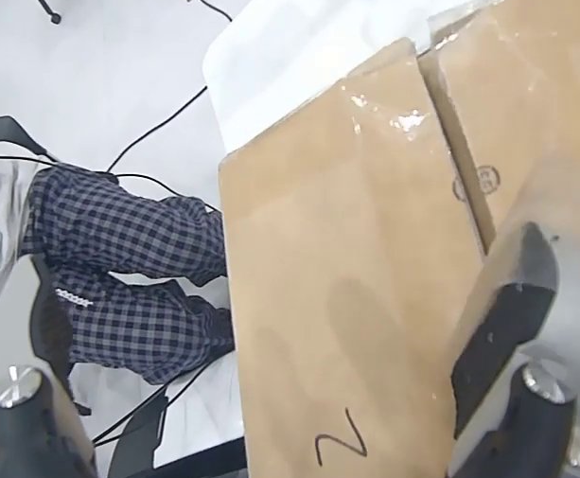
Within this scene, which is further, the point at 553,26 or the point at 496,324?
the point at 553,26

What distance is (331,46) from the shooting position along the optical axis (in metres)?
0.43

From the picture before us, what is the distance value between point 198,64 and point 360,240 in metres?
1.57

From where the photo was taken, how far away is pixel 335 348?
0.17 metres

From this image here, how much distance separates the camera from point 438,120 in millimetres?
157

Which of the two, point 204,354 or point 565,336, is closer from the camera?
point 565,336

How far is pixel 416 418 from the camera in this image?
14.6cm

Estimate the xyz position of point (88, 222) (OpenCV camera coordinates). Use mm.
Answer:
(-350, -25, 762)

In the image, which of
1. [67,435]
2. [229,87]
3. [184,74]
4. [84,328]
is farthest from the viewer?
[184,74]

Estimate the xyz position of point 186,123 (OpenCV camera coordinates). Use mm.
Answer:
(-364, -385, 1523)

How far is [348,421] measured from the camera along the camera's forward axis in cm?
16.1

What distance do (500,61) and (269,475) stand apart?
17.1 centimetres

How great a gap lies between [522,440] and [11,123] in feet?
3.39

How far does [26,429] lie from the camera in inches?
2.86

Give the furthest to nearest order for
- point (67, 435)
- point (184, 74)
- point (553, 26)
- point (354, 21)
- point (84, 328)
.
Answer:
point (184, 74) → point (84, 328) → point (354, 21) → point (553, 26) → point (67, 435)

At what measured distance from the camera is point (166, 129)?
1587mm

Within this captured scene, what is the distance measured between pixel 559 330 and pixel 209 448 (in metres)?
0.73

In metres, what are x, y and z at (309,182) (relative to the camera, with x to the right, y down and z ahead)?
(0.006, -0.023, 0.192)

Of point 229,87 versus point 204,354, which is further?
point 204,354

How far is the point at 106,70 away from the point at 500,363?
2.18 metres

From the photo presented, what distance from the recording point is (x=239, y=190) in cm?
22.0

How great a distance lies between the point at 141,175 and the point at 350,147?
1535mm

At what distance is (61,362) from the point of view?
94 millimetres
